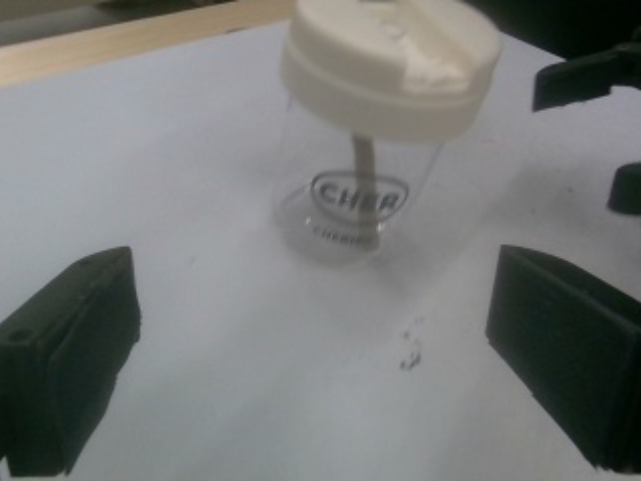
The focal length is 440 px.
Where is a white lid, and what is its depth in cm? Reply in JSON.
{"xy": [389, 61], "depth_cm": 13.9}
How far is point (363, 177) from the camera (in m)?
0.179
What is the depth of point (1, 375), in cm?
6.1
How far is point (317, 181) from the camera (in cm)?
19.0
